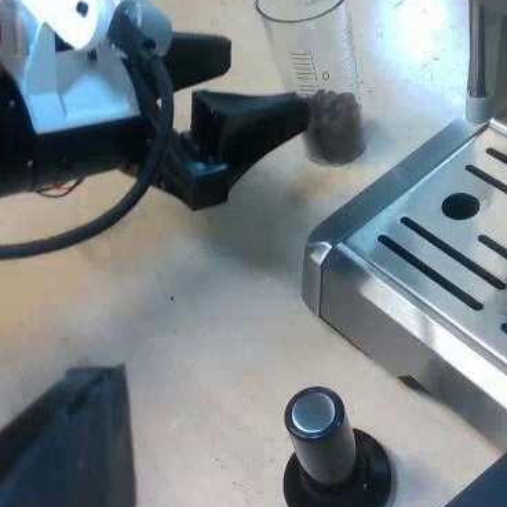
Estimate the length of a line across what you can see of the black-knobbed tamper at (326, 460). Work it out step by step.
Physical size ≈ 4.5 cm
Edge pixels: (290, 460), (389, 460)
Apparent size = 389 - 290 = 99 px
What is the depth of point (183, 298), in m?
0.481
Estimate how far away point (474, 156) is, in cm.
44.1
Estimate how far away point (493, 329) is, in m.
0.368
